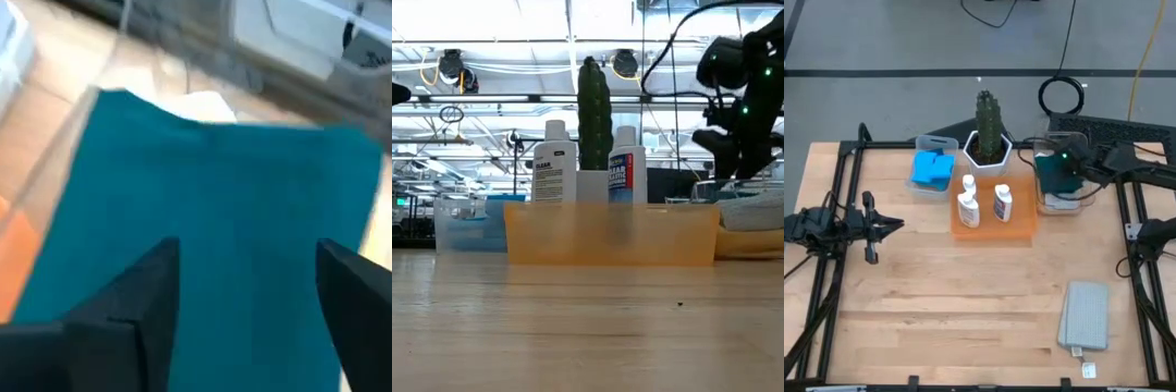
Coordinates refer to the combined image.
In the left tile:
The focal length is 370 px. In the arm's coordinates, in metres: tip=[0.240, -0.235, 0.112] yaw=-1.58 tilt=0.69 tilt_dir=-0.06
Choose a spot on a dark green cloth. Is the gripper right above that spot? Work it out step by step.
Dark green cloth: pixel (215, 234)
Where the gripper would land: (234, 273)
Offset right in the picture ≈ -0.008 m
Offset up in the picture ≈ 0.019 m
Picture right, in the arm's axes = (cos(yaw), sin(yaw)) = (cos(-1.58), sin(-1.58)) = (-0.009, -1.000)
Picture up, in the arm's axes = (-sin(yaw), cos(yaw)) = (1.000, -0.009)
Move = offset right · picture right + offset up · picture up = -0.008 · (-0.009, -1.000) + 0.019 · (1.000, -0.009) = (0.019, 0.008) m
Target = tip + move = (0.240, -0.235) + (0.019, 0.008) = (0.259, -0.227) m
Distance to move = √(0.019² + 0.008²) = 0.021 m
Lined up (within 0.02 m)? 0.021 ≥ 0.02, so no
